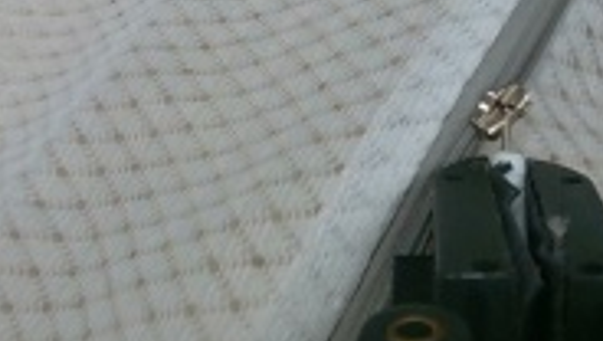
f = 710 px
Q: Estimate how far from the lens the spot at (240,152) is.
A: 15 centimeters.
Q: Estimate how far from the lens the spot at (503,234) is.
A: 8 centimeters.
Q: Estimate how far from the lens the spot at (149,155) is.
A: 16 centimeters.
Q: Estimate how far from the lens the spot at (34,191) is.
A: 16 centimeters.
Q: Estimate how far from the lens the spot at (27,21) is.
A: 18 centimeters.
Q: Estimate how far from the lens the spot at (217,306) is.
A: 14 centimeters.
